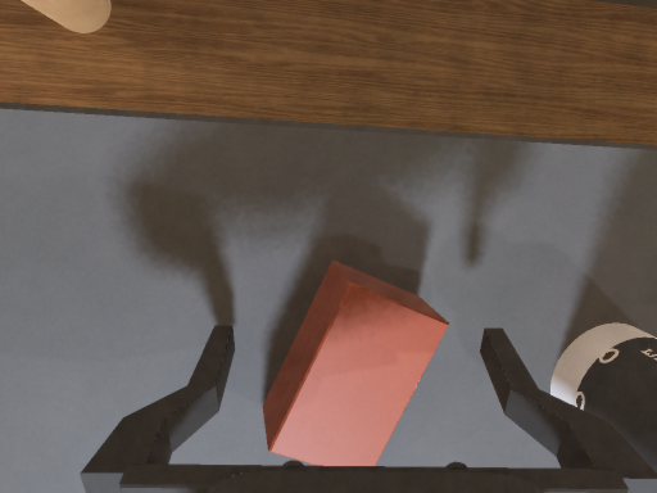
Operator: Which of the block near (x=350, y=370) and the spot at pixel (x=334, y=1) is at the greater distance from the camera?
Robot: spot at pixel (x=334, y=1)
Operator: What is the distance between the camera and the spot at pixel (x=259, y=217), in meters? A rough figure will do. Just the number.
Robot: 0.17
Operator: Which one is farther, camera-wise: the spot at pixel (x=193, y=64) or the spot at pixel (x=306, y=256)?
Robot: spot at pixel (x=193, y=64)
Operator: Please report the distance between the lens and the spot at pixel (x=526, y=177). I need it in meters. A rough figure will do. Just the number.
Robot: 0.19
